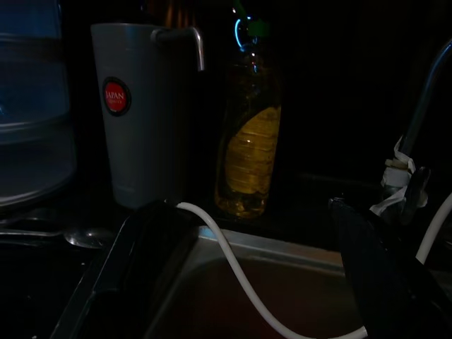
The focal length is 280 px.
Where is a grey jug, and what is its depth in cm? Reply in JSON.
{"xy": [143, 63], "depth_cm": 33.0}
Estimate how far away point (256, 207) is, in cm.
41.9
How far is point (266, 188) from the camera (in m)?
0.41
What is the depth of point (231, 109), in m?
0.40
